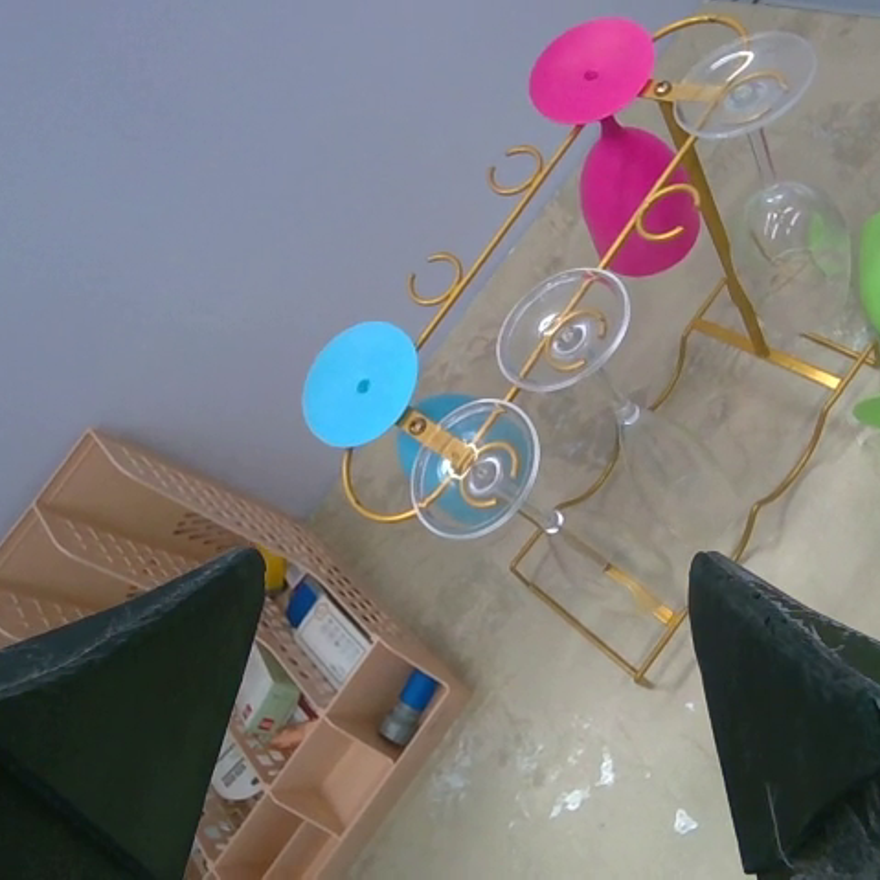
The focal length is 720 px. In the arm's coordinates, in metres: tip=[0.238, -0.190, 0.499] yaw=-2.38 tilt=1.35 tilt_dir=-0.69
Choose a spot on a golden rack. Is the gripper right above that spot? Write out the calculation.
Golden rack: pixel (660, 90)
Spot straight below the gripper: (796, 752)
Gap right in the picture ≈ 0.030 m (measured parallel to the ground, though from here the point appears left of the landing spot)
Gap up in the picture ≈ 0.308 m
Picture right, in the arm's axes = (cos(yaw), sin(yaw)) = (cos(-2.38), sin(-2.38)) = (-0.724, -0.690)
Picture up, in the arm's axes = (-sin(yaw), cos(yaw)) = (0.690, -0.724)
Move = gap right * picture right + gap up * picture up = 0.030 * (-0.724, -0.690) + 0.308 * (0.690, -0.724) = (0.191, -0.244) m
New position = tip + move = (0.238, -0.190) + (0.191, -0.244) = (0.429, -0.434) m
Distance to move = sqrt(0.191^2 + (-0.244)^2) = 0.310 m
Lined up (within 0.02 m)? 0.310 >= 0.02, so no
